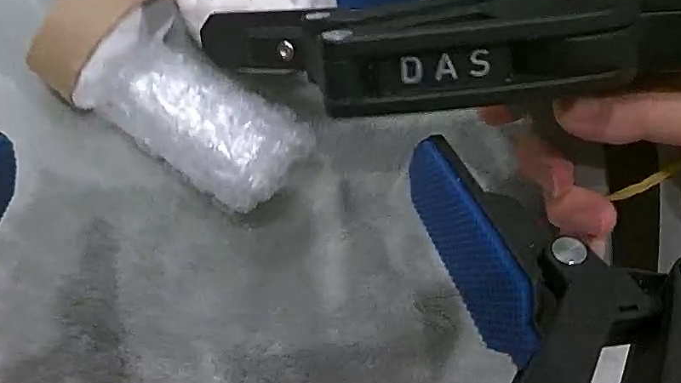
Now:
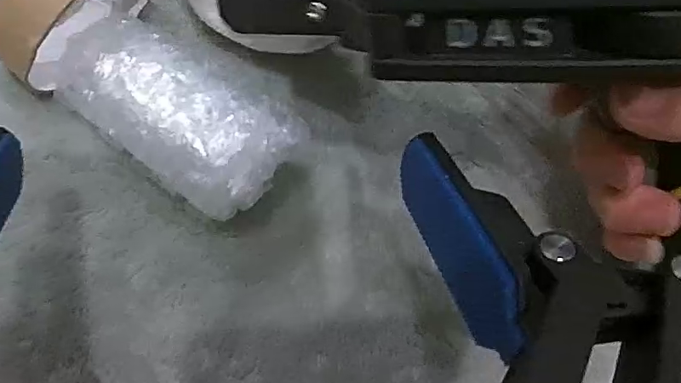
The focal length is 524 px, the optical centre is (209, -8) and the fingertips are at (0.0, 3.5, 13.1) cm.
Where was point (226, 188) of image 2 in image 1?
[247, 183]
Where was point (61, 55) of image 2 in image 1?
[100, 77]
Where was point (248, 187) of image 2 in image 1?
[266, 182]
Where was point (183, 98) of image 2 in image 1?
[208, 109]
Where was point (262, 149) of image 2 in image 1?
[276, 149]
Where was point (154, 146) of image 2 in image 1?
[184, 151]
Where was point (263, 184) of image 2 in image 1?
[278, 179]
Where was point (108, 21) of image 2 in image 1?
[138, 45]
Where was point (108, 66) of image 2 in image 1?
[142, 85]
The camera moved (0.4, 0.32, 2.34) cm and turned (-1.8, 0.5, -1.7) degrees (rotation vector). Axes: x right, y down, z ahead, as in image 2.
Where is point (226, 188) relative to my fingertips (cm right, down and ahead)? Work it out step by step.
In image 1: (247, 183)
Lens distortion: too large to triangulate
Estimated depth ≈ 12.6 cm
Right of the camera ≈ 0.4 cm
Down from the camera ≈ 5.0 cm
From the fingertips = (right, down, depth) − fingertips = (0.4, 5.0, 12.6) − (0.0, 3.5, 13.1) = (0.4, 1.5, -0.5) cm
Between the fingers? maybe
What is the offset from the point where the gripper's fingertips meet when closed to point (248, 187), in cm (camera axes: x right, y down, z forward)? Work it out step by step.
In image 1: (266, 182)
Lens distortion: too large to triangulate
Estimated depth ≈ 12.7 cm
Right of the camera ≈ 1.0 cm
Down from the camera ≈ 5.0 cm
From the fingertips = (right, down, depth) − fingertips = (1.0, 5.0, 12.7) − (0.0, 3.5, 13.1) = (1.0, 1.5, -0.4) cm
Between the fingers? maybe
